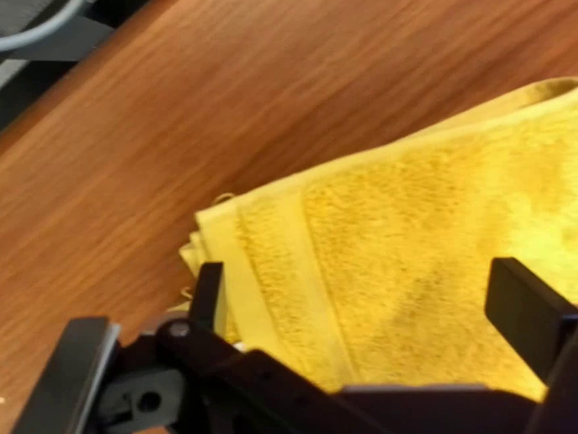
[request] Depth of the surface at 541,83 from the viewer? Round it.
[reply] 19 cm
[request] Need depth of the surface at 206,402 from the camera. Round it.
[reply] 10 cm
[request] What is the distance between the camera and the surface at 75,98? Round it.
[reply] 18 cm
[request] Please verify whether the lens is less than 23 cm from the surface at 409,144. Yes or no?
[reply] yes
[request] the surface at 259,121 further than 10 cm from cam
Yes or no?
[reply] yes
